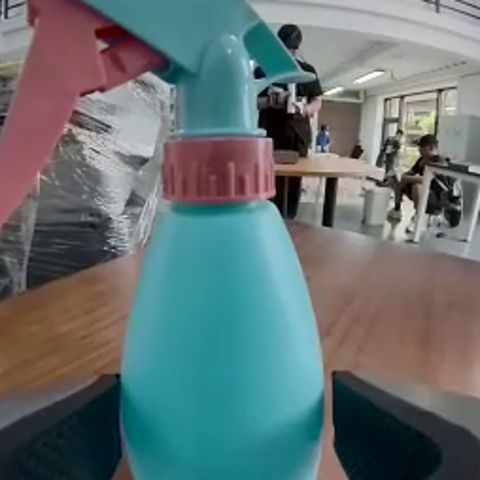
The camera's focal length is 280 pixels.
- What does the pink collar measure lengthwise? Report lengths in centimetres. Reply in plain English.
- I'd guess 2.9 centimetres.
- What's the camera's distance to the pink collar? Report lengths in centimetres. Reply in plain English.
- Roughly 6.6 centimetres from the viewpoint.
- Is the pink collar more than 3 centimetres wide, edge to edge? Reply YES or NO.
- NO
